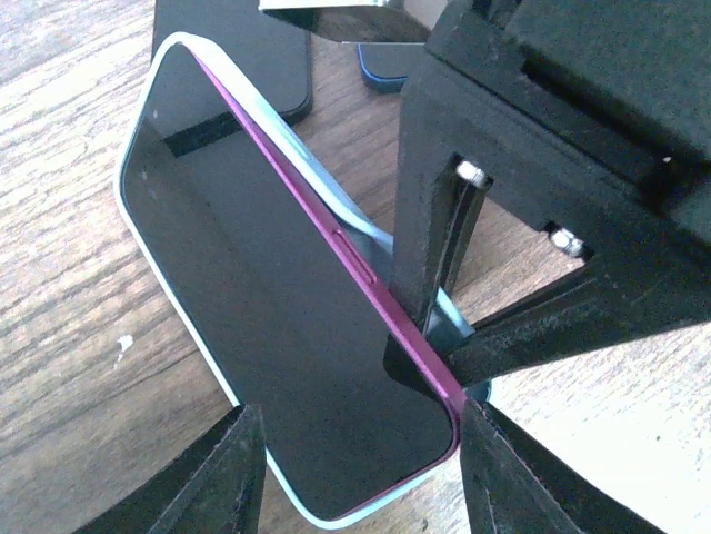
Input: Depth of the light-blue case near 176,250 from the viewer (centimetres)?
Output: About 15.2 centimetres.
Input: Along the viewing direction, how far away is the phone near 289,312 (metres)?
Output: About 0.129 metres.
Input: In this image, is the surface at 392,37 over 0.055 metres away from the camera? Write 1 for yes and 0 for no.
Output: 1
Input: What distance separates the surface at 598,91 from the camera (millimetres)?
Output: About 56 millimetres.
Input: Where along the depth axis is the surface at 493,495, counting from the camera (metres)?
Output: About 0.074 metres.
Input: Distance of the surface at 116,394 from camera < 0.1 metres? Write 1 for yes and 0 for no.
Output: 0
